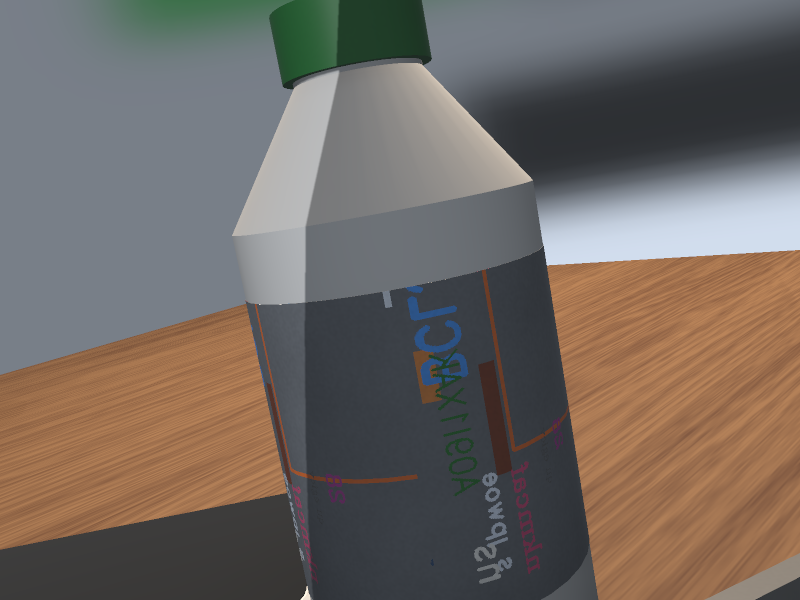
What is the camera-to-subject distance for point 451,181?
135 millimetres

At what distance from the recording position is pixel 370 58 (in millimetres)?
142

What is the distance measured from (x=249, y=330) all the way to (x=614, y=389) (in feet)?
1.22

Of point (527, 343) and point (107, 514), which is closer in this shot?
point (527, 343)

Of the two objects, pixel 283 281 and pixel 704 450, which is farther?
pixel 704 450

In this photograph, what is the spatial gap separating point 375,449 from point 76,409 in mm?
364

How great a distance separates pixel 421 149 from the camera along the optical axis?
13.7 cm

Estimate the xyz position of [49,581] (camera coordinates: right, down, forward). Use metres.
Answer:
(-0.093, 0.075, 0.209)

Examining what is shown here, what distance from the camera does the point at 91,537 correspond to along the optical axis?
0.23 m

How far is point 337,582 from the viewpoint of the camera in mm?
149

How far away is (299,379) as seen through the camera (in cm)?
14.2

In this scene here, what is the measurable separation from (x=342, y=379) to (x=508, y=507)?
3.8cm

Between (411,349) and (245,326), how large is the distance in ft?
1.73

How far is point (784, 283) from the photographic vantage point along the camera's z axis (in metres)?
0.44

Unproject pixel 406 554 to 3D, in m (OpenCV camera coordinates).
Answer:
(0.001, 0.045, 0.140)

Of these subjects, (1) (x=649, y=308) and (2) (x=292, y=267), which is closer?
(2) (x=292, y=267)

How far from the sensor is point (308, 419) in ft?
0.47
